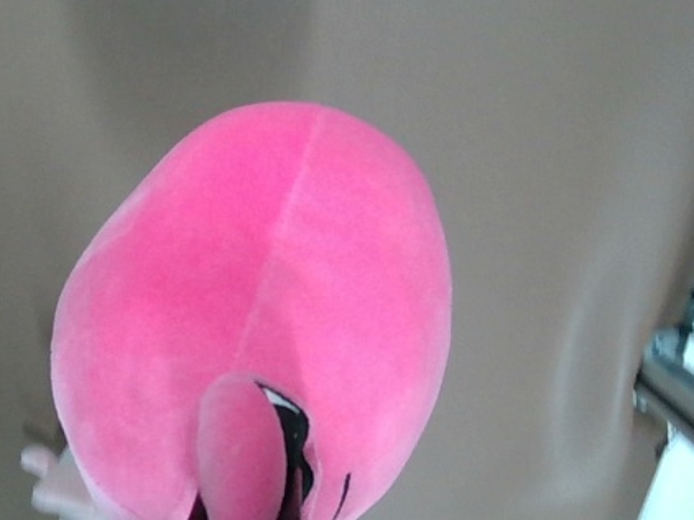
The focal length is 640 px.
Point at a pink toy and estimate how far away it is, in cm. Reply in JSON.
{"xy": [275, 257], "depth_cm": 16.3}
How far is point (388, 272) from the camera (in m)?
0.175
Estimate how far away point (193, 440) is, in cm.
14.5
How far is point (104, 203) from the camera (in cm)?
49.2
